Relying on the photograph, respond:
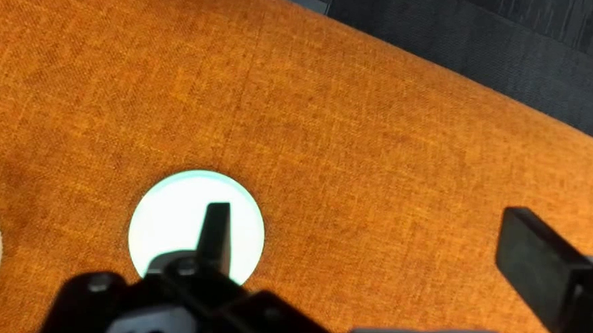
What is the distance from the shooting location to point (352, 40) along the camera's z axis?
343 mm

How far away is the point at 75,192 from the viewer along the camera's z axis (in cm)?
30.1

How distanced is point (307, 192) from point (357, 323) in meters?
0.10

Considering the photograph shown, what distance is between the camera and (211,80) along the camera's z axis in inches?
12.54

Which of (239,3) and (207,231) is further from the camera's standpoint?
(239,3)

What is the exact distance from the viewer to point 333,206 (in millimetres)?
342

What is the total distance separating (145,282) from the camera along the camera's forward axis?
4.56 inches

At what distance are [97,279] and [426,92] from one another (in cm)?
30.1

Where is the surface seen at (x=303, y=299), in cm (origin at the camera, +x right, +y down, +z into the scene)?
(0.4, 9.1, 34.1)

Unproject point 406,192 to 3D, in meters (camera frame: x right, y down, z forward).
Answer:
(0.078, 0.018, 0.356)

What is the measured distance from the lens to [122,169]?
1.007ft

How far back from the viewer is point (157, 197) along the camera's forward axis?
0.30m

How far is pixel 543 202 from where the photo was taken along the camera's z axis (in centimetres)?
38.8

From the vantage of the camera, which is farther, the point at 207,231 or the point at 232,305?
the point at 207,231

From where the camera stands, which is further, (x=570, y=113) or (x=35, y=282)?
(x=570, y=113)

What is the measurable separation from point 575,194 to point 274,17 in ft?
0.89

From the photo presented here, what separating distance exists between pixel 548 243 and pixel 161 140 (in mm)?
237
